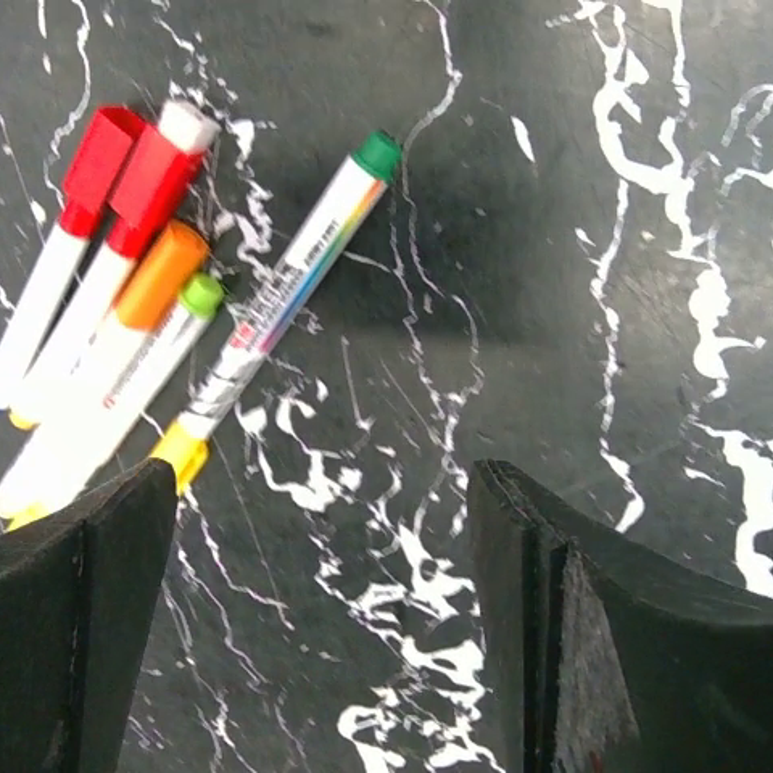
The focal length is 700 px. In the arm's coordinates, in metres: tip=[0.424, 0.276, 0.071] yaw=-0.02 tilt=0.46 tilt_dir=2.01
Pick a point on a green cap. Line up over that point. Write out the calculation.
Green cap: pixel (379, 153)
Where the gripper would land: (365, 371)
Offset right in the image ≈ 0.004 m
Offset up in the image ≈ 0.059 m
Image right, in the arm's axes = (cos(yaw), sin(yaw)) = (cos(-0.02), sin(-0.02)) = (1.000, -0.020)
Image up, in the arm's axes = (-sin(yaw), cos(yaw)) = (0.020, 1.000)
Move = offset right · image right + offset up · image up = 0.004 · (1.000, -0.020) + 0.059 · (0.020, 1.000) = (0.005, 0.059) m
Goal = tip + move = (0.424, 0.276) + (0.005, 0.059) = (0.429, 0.335) m
Length of the move = √(0.005² + 0.059²) = 0.059 m
Lined up to begin with (within 0.02 m)? 0.059 ≥ 0.02, so no
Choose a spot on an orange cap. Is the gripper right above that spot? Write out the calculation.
Orange cap: pixel (179, 250)
Where the gripper would land: (365, 371)
Offset right in the image ≈ -0.046 m
Offset up in the image ≈ 0.035 m
Image right, in the arm's axes = (cos(yaw), sin(yaw)) = (cos(-0.02), sin(-0.02)) = (1.000, -0.020)
Image up, in the arm's axes = (-sin(yaw), cos(yaw)) = (0.020, 1.000)
Move = offset right · image right + offset up · image up = -0.046 · (1.000, -0.020) + 0.035 · (0.020, 1.000) = (-0.045, 0.036) m
Goal = tip + move = (0.424, 0.276) + (-0.045, 0.036) = (0.379, 0.312) m
Length of the move = √((-0.045)² + 0.036²) = 0.058 m
Lined up (within 0.02 m)? 0.058 ≥ 0.02, so no
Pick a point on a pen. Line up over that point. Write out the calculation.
Pen: pixel (113, 129)
Where the gripper would land: (365, 371)
Offset right in the image ≈ -0.057 m
Offset up in the image ≈ 0.064 m
Image right, in the arm's axes = (cos(yaw), sin(yaw)) = (cos(-0.02), sin(-0.02)) = (1.000, -0.020)
Image up, in the arm's axes = (-sin(yaw), cos(yaw)) = (0.020, 1.000)
Move = offset right · image right + offset up · image up = -0.057 · (1.000, -0.020) + 0.064 · (0.020, 1.000) = (-0.056, 0.065) m
Goal = tip + move = (0.424, 0.276) + (-0.056, 0.065) = (0.368, 0.341) m
Length of the move = √((-0.056)² + 0.065²) = 0.086 m
Lined up to begin with (within 0.02 m)? 0.086 ≥ 0.02, so no
